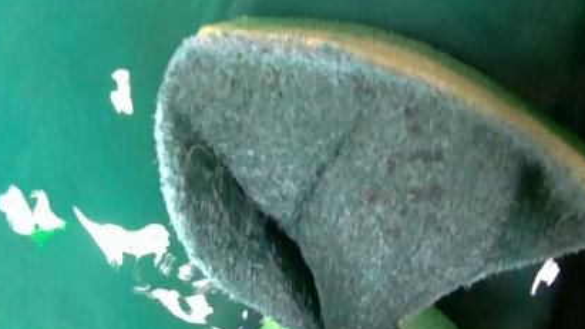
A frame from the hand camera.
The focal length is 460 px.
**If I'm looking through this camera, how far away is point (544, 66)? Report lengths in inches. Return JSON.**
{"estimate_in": 3.3}

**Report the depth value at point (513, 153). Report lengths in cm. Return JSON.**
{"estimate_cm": 6.2}

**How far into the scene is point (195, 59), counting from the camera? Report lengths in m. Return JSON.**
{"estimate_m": 0.068}

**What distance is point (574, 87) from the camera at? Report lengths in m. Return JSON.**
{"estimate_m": 0.084}

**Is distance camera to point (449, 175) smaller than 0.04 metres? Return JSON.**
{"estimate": false}

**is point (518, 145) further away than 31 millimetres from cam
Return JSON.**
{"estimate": true}

